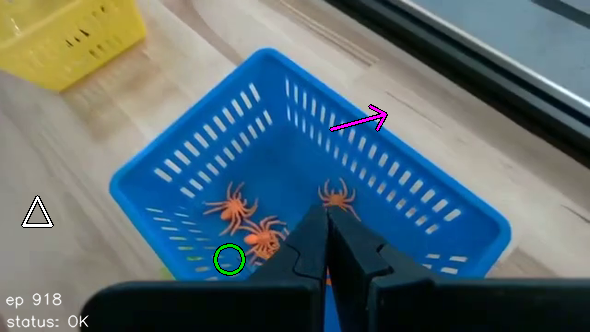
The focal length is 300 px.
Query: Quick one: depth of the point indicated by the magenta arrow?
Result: Close to 21.2 cm.
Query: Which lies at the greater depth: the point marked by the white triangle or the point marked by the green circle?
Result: Probably the point marked by the white triangle.
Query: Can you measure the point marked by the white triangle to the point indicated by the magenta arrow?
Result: Approximately 25.5 cm.
